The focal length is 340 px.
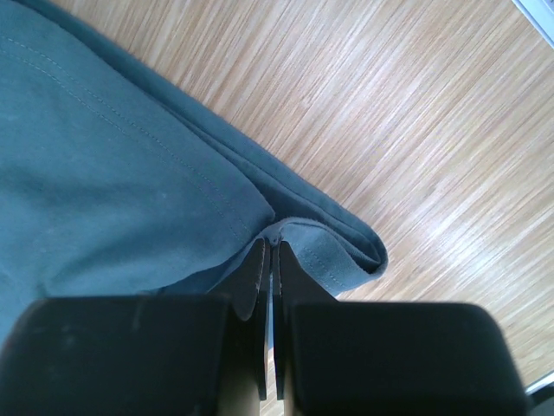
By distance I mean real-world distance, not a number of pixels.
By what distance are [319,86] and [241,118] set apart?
39mm

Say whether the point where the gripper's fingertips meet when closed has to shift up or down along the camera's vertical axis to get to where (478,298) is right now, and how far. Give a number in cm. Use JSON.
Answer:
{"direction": "down", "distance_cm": 4.8}

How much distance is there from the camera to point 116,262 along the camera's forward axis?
18.4 centimetres

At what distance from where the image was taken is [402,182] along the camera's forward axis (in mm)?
187

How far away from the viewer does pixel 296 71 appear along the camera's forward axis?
0.498 ft

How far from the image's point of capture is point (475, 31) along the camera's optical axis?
15.0 centimetres

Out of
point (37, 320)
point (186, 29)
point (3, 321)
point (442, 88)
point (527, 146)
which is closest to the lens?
point (37, 320)

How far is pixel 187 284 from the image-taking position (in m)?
0.196

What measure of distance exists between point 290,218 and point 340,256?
0.040 m

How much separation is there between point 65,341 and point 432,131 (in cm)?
18.0

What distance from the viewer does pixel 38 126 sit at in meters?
0.154

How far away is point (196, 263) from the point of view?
0.185 metres

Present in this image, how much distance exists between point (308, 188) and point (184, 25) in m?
0.094

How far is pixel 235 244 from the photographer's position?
0.599ft

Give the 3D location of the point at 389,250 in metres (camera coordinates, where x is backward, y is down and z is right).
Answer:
(-0.212, 0.027, 0.070)

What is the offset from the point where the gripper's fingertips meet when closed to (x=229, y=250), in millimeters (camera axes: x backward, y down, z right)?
(-34, 5, -23)

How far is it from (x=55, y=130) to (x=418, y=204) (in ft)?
0.628

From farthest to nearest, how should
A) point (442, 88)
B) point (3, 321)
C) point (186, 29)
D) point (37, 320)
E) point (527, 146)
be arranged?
1. point (3, 321)
2. point (527, 146)
3. point (442, 88)
4. point (186, 29)
5. point (37, 320)

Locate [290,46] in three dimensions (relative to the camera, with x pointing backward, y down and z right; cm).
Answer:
(-14.6, -7.0, 0.5)

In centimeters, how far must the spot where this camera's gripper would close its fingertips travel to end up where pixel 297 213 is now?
3.8

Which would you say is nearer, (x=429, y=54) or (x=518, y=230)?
(x=429, y=54)

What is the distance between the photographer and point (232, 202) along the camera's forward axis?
0.571 feet

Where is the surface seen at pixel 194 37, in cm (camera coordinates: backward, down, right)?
(-14.1, -7.1, -3.5)

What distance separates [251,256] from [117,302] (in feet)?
0.279

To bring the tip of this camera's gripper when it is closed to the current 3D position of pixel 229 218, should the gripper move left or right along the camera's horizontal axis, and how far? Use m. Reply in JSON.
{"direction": "left", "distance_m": 0.023}

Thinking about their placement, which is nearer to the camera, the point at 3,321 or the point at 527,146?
the point at 527,146

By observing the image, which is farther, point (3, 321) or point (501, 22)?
point (3, 321)
